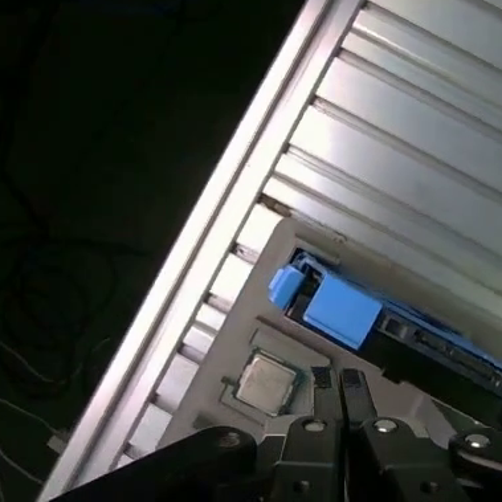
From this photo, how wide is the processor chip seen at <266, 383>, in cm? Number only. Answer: 3.6
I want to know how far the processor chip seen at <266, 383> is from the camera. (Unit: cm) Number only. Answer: 34.7
